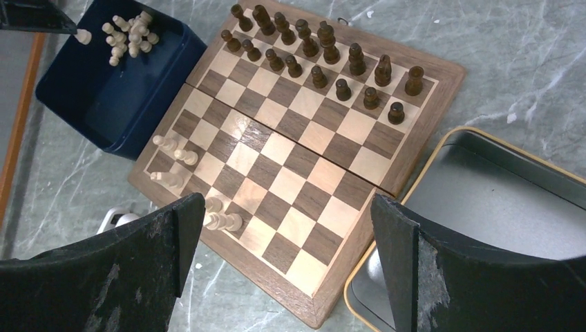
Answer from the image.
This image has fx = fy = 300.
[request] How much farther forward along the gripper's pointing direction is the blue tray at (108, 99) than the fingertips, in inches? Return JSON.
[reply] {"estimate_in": 10.9}
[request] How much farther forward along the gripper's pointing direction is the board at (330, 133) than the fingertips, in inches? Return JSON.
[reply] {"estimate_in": 5.6}
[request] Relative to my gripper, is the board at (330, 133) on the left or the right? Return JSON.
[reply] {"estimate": "right"}
